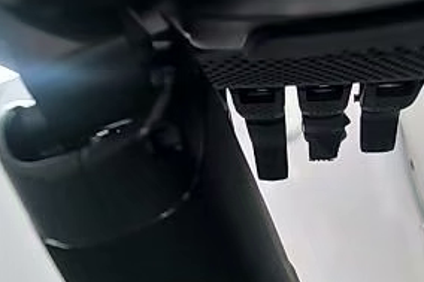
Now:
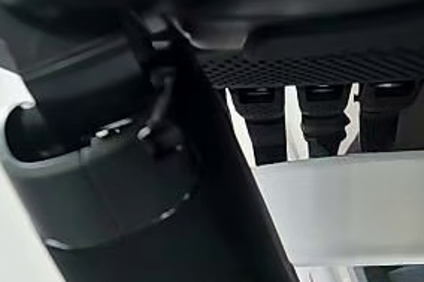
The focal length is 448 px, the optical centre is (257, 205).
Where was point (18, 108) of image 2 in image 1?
on the gripper
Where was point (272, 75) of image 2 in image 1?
on the gripper
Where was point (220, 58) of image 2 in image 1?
on the gripper
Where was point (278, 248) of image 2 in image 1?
on the gripper
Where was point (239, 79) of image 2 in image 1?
on the gripper
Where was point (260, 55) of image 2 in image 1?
on the gripper
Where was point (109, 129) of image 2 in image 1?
on the gripper
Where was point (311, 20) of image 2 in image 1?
on the gripper
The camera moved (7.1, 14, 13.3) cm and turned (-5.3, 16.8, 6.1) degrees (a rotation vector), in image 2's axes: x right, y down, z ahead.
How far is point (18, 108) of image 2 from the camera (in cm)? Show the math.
Same point in image 1: it moves with the camera, so can't triangulate
Depth ~ 5.9 cm
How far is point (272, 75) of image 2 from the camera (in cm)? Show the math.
Same point in image 1: it moves with the camera, so can't triangulate
Depth ~ 8.7 cm
